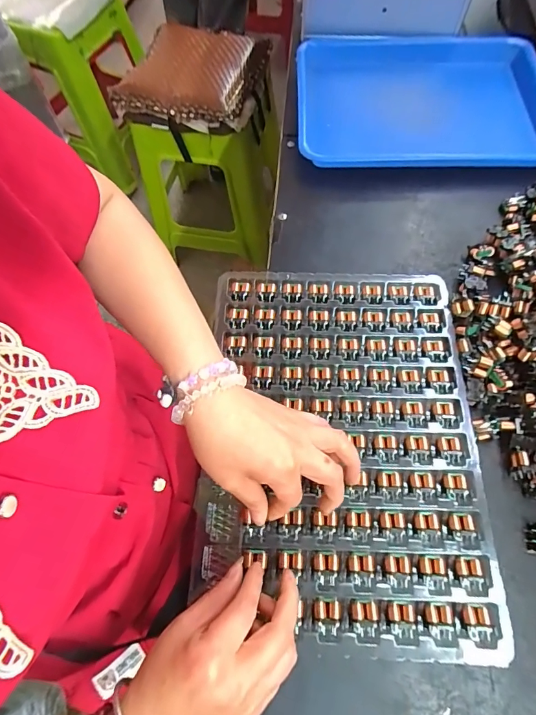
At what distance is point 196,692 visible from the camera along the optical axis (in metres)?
0.225

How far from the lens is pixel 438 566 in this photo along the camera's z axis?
1.000 ft

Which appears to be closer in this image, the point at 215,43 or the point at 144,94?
the point at 144,94

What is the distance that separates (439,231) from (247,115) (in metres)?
0.658

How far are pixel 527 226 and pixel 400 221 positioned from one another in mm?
137

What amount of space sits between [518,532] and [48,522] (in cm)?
35.3

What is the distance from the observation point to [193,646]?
23.7 centimetres

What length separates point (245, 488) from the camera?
28.0 cm

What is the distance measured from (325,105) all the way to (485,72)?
24.0 centimetres

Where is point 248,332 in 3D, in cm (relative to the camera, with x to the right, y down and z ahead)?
(-2.0, -2.5, 39.1)

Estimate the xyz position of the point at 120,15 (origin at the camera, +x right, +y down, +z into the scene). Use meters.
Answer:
(-0.473, -1.092, 1.236)

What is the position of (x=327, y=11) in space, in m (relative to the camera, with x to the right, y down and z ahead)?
(0.087, -0.509, 0.569)

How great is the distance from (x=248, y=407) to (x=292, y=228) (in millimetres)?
272

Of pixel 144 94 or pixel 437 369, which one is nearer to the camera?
pixel 437 369

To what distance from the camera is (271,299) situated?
0.405m

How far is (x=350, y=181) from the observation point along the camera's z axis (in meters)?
0.506

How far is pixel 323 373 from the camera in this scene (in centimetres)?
37.4

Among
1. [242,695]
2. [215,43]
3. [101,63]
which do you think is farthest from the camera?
[101,63]

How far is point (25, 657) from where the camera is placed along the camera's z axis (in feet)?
0.625

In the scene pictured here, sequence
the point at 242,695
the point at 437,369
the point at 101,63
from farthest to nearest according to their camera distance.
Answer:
the point at 101,63 → the point at 437,369 → the point at 242,695

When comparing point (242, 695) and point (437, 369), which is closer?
point (242, 695)

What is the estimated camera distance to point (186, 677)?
228 mm

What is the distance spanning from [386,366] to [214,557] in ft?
0.751
